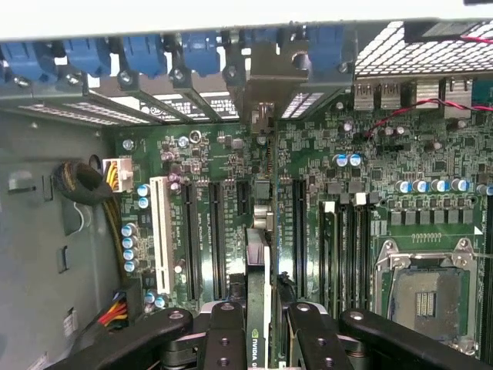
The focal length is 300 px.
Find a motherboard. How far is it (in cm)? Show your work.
Location: (372, 216)
Edges: (123, 245), (487, 226)
Span in pixels = √((487 − 123)² + (245 − 226)²) = 364 px
Actual span ≈ 27.1 cm
Depth = focal length × actual span / span in pixels = 300 × 27.1 / 364 = 22.3 cm
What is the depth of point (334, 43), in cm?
9.9
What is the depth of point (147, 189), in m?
0.222
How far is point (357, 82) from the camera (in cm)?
19.1
